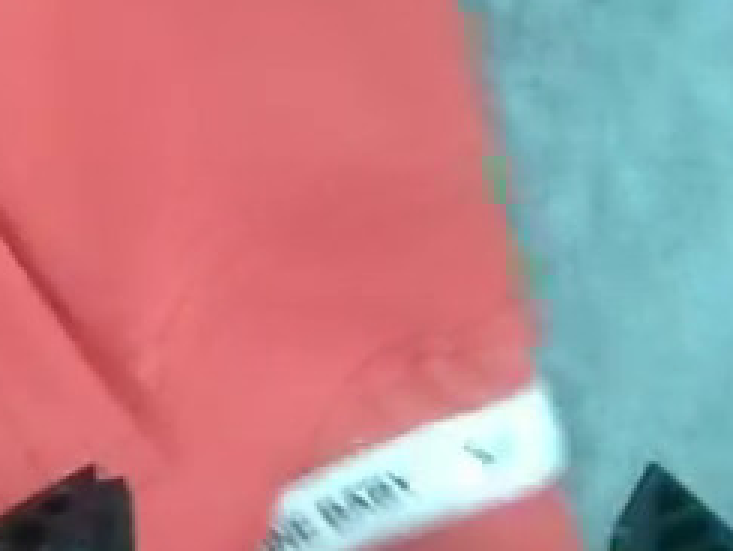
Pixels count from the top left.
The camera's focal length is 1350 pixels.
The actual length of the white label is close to 4.3 cm.
